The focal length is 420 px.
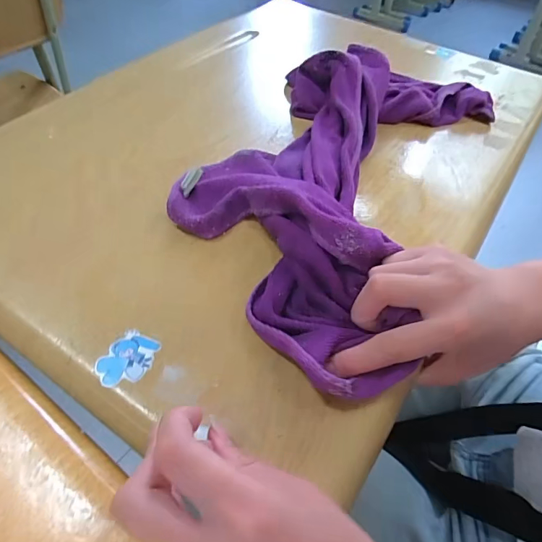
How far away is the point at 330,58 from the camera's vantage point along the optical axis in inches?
14.97

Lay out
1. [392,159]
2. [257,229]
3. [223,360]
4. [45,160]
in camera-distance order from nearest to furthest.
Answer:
[223,360], [257,229], [45,160], [392,159]

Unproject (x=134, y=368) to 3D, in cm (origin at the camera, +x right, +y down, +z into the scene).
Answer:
(-7.7, 5.5, 23.6)

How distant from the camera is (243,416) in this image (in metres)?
0.222

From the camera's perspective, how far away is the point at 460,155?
1.276 ft

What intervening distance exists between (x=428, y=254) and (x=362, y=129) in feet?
0.474

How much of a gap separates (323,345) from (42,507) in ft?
0.512

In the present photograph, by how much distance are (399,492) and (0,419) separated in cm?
37.1

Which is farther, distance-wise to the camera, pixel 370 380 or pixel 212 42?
pixel 212 42

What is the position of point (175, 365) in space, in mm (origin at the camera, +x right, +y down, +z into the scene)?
(-55, 55, 241)

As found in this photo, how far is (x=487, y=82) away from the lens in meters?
0.487

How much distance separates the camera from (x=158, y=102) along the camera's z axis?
39.6 cm

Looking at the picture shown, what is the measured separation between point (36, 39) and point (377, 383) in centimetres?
107.5

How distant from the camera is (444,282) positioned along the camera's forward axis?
0.768ft

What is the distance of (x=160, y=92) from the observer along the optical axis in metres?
0.403

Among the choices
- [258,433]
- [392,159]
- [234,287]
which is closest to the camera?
[258,433]

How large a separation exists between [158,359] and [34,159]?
8.51 inches

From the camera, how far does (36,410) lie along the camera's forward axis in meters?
0.228

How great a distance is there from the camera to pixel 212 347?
24.8cm

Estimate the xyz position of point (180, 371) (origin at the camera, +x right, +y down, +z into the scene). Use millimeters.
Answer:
(-52, 57, 239)

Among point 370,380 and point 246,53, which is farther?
point 246,53

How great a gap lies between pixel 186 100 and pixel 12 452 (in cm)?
33.0

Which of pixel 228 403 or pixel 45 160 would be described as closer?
pixel 228 403
